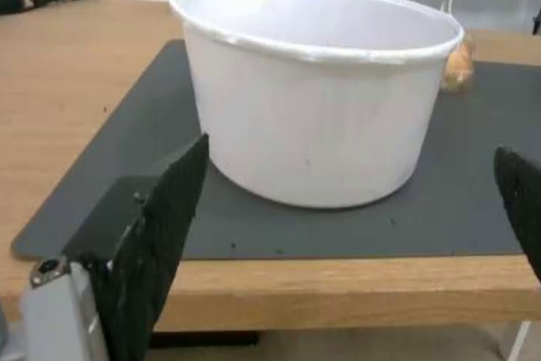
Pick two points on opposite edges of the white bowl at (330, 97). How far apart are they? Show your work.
Physical size ≈ 17.4 cm
Edges: (192, 78), (432, 111)
Size in pixels = √((432 − 192)² + (111 − 78)²) = 242 px
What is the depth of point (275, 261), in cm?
23.3
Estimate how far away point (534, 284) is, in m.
0.24
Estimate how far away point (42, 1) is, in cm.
63.2
